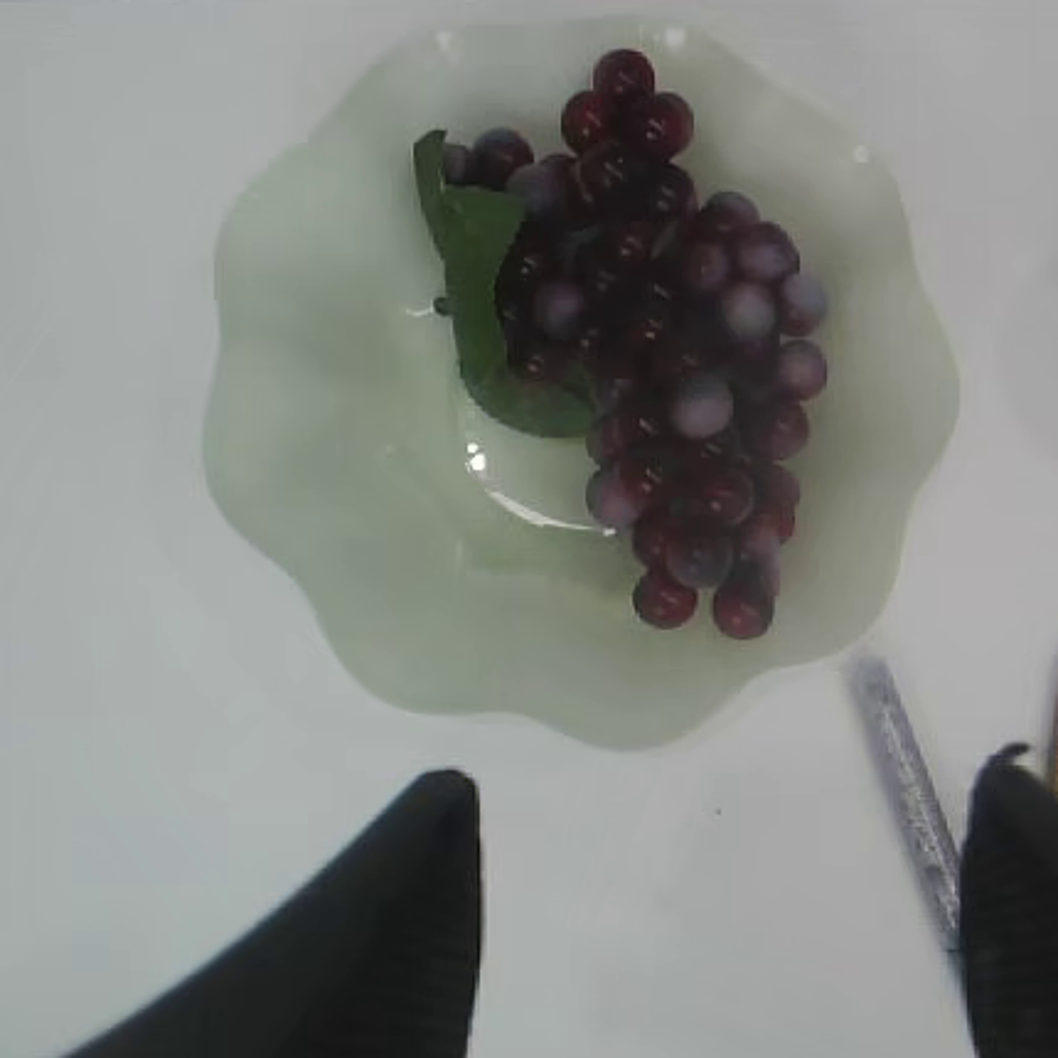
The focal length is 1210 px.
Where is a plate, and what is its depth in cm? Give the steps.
Pixel: (458, 574)
Endpoints: (220, 354), (959, 406)
Size in the image = √((959 − 220)² + (406 − 354)²) = 741 px
Real size ≈ 21.4 cm
Distance = focal length × real size ÷ size in the image = 1210 × 21.4 ÷ 741 = 34.9 cm
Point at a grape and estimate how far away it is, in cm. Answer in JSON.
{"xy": [660, 599], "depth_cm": 33.9}
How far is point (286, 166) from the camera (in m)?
0.345
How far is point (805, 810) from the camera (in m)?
0.403
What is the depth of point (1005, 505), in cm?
41.9
